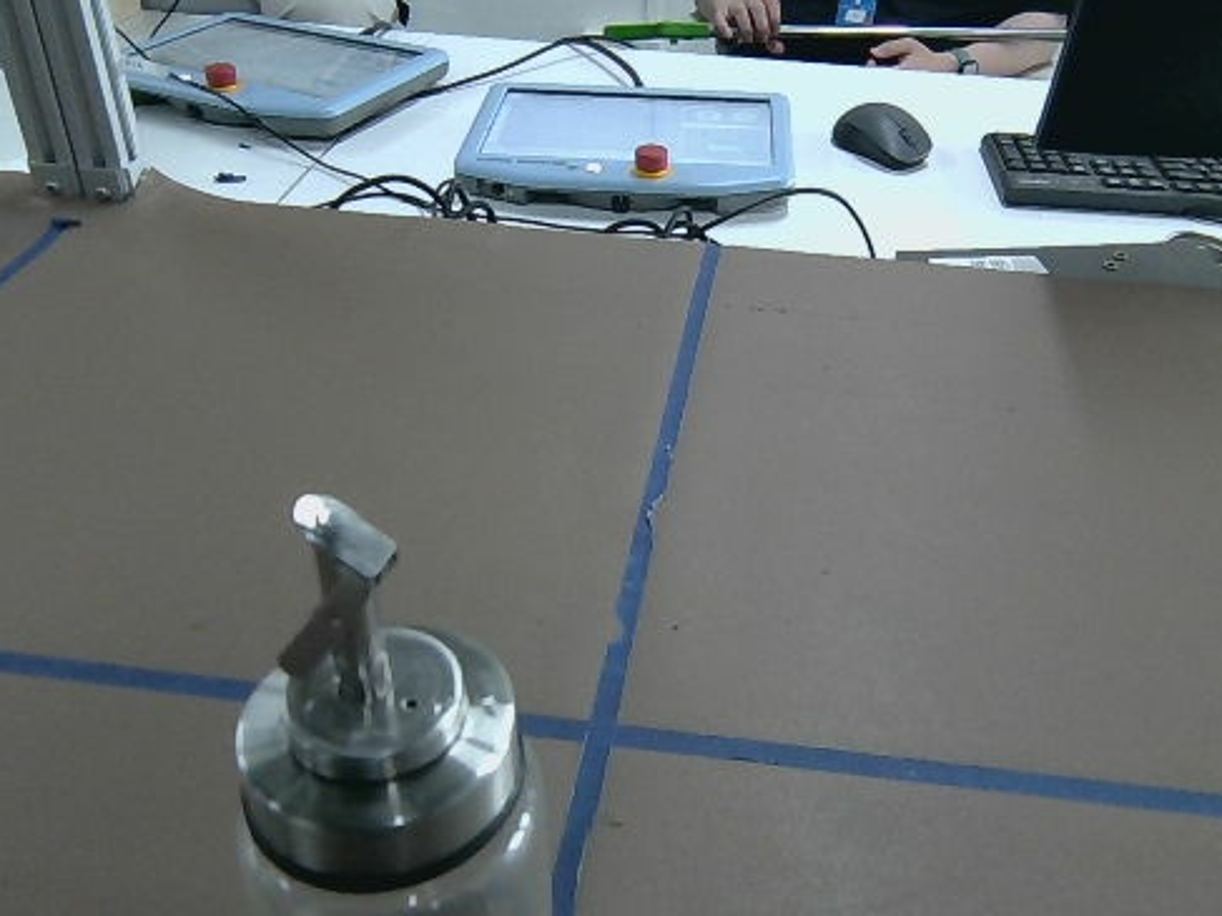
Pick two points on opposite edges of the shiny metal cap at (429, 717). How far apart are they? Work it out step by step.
Physical size ≈ 4.9 cm
Edges: (269, 676), (517, 740)
Size in pixels = sqrt((517 - 269)^2 + (740 - 676)^2) = 256 px
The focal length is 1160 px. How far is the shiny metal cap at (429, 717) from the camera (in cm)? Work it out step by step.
Distance = focal length * physical size / size in pixels = 1160 * 4.9 / 256 = 22.2 cm
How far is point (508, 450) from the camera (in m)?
0.558
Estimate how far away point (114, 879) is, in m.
0.368
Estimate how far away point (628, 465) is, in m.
0.553
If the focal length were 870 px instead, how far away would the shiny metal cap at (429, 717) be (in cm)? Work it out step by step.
Distance = focal length * physical size / size in pixels = 870 * 4.9 / 256 = 16.7 cm
